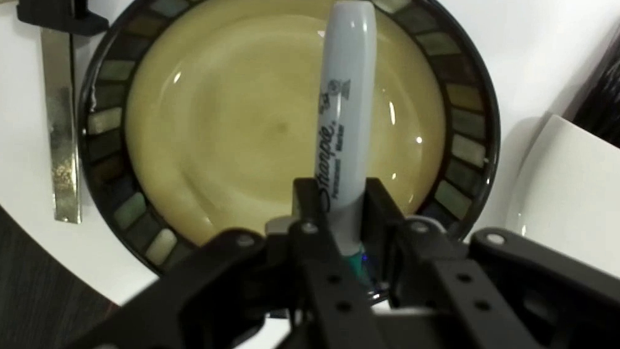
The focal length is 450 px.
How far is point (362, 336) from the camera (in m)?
0.078
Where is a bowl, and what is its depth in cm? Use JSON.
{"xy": [199, 96], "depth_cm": 25.2}
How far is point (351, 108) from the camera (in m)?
0.146
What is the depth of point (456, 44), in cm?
19.3
